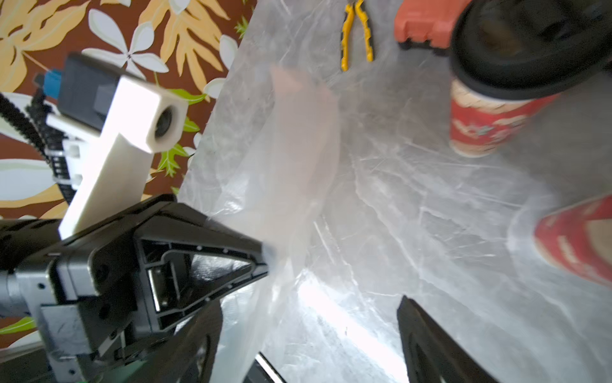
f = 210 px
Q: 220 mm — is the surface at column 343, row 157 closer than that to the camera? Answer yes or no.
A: no
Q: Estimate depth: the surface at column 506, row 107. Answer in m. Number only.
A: 0.160
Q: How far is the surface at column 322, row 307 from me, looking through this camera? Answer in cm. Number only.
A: 34.5
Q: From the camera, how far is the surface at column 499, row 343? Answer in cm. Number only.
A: 24.3
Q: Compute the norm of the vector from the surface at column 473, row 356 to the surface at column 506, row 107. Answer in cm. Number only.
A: 26.0
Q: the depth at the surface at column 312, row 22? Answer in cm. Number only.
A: 46.3
